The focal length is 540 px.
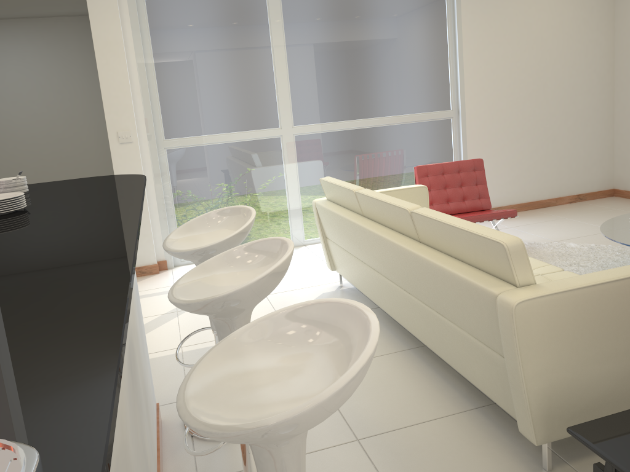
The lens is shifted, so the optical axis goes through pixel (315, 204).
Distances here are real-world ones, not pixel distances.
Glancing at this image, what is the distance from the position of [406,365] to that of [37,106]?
7.76 meters

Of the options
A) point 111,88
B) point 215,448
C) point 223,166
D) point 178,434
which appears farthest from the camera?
point 223,166

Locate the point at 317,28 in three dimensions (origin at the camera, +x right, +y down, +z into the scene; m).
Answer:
(0.02, -1.79, 5.56)

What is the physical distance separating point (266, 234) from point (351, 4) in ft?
8.35

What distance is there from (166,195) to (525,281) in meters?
4.05

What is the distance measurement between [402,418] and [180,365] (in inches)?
56.3

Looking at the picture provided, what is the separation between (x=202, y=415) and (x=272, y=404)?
0.14 metres

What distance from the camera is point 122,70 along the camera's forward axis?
16.3ft

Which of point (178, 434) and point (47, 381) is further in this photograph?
point (178, 434)

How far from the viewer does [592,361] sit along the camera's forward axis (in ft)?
6.64

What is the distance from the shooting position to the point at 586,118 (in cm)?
657

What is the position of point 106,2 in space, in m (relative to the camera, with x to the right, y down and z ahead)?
(-1.85, -1.79, 4.84)

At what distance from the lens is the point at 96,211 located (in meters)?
1.68

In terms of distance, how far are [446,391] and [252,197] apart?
10.9 ft

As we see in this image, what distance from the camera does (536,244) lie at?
5.05 metres

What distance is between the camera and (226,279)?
1938mm

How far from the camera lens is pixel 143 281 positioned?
16.7 ft

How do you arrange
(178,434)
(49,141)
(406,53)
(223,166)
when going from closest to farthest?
(178,434)
(223,166)
(406,53)
(49,141)

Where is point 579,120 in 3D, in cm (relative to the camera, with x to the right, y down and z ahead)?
(318, -101, 655)

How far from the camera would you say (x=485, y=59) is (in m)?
6.07

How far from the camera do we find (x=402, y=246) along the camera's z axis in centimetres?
274

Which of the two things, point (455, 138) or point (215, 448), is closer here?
point (215, 448)

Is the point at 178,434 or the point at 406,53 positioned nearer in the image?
the point at 178,434
